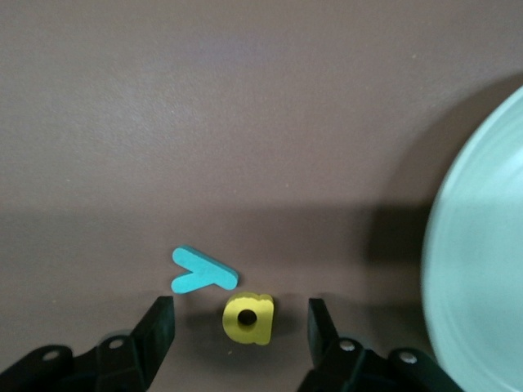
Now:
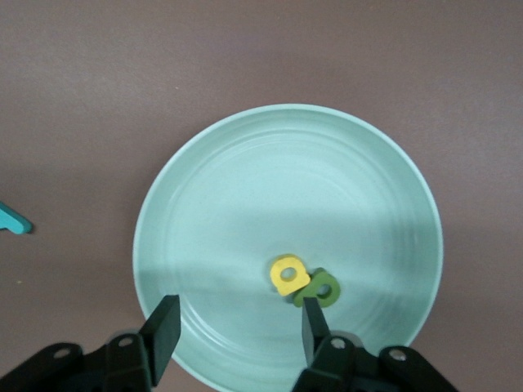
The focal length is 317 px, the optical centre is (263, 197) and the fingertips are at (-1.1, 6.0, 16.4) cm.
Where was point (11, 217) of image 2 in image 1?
[221, 269]
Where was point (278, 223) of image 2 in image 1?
out of view
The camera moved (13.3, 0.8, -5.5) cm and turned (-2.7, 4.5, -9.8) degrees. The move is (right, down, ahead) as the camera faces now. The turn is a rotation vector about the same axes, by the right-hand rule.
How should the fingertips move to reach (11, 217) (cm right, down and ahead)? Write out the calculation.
In image 1: (221, 269)
Lens distortion: small
With the camera's turn undone = (221, 269) rotated by (2.7, -4.5, 9.8) degrees = (185, 244)
Shift in x = 185 − 11 = 174 px
Pixels from centre = 185 − 263 = -78 px
Depth = (focal length × move right − pixels from centre × move ahead) / shift = (317 × 13.3 − (-78) × (-5.5)) / 174 = (4216.1 − 429) / 174 = 3787.1 / 174 = 21.8 cm
Right of the camera ≈ -17.5 cm
Down from the camera ≈ 1.4 cm
Offset = (right, down, depth) − fingertips = (-17.5, 1.4, 21.8) − (-1.1, 6.0, 16.4) = (-16.4, -4.6, 5.4) cm
Would the fingertips close on that exact spot? no
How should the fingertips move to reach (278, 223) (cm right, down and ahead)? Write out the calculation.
In image 1: out of view, so can't triangulate
Depth by eye ≈ 22.0 cm
Right of the camera = (x − centre x) × depth / focal length = (278 − 263) × 22.0 / 317 = 1.0 cm
Down from the camera = (y − centre y) × depth / focal length = (223 − 197) × 22.0 / 317 = 1.8 cm
Offset = (right, down, depth) − fingertips = (1.0, 1.8, 22.0) − (-1.1, 6.0, 16.4) = (2.1, -4.2, 5.6) cm
Would the fingertips close on that exact spot? no
